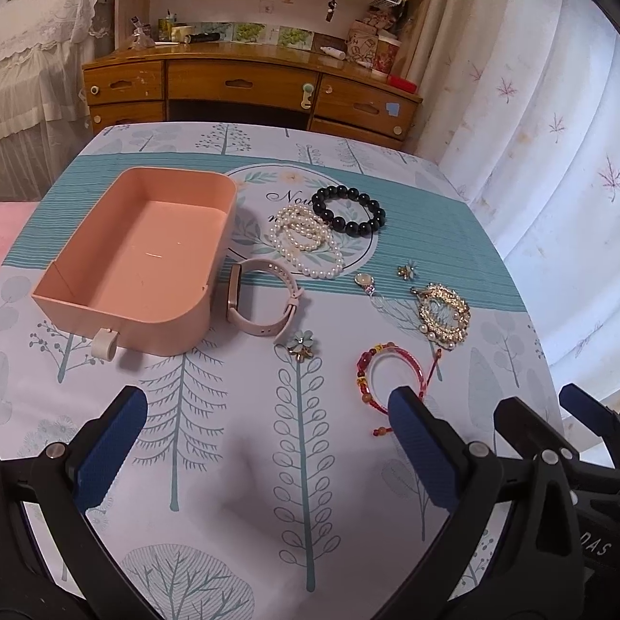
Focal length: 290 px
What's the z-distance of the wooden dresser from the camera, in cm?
75.1

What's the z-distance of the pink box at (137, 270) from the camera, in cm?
24.6

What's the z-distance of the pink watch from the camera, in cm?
21.8

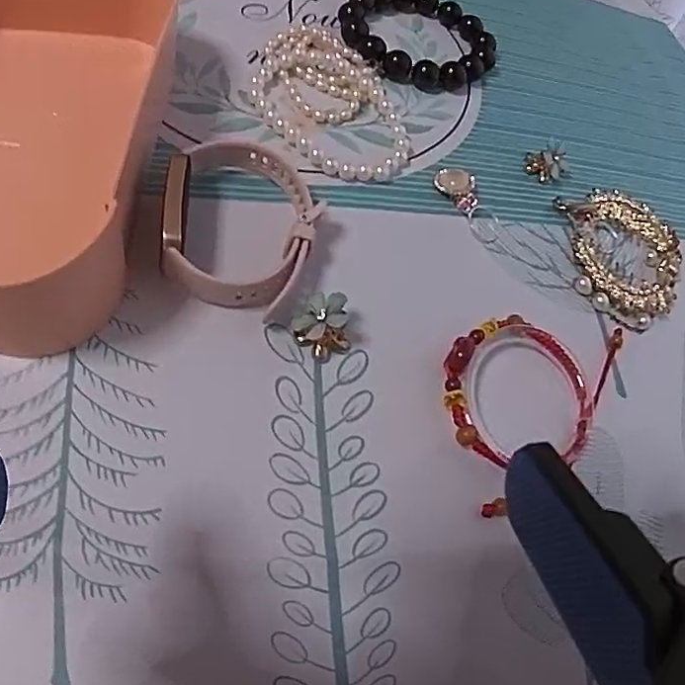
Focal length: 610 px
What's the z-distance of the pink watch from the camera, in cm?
21.8

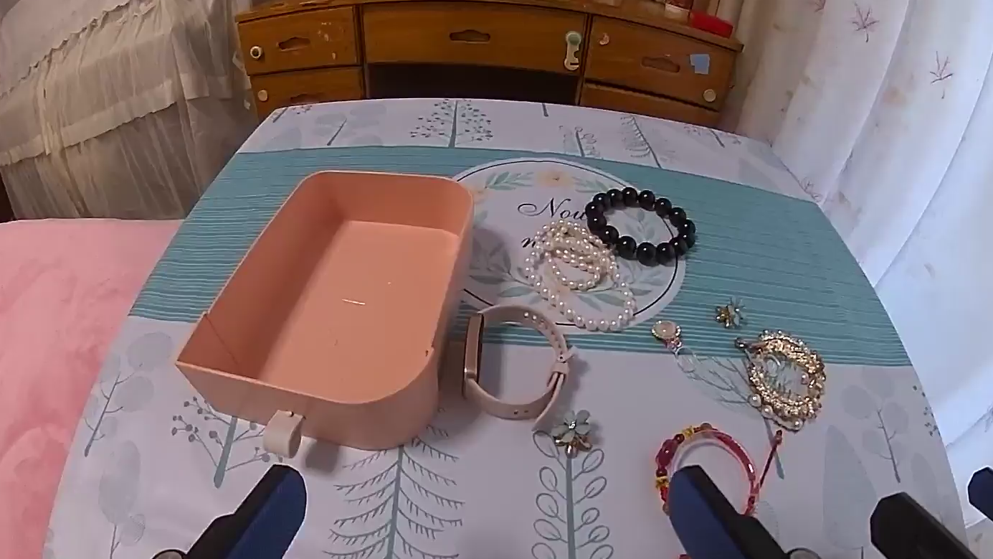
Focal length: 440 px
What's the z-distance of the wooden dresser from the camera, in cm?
78.0

